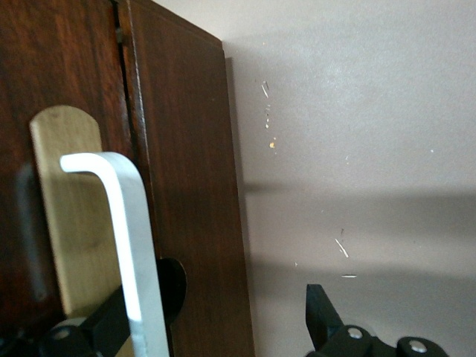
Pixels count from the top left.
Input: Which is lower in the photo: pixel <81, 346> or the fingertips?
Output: pixel <81, 346>
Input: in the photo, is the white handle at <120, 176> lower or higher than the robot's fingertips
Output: higher
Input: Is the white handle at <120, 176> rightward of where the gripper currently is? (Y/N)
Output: N
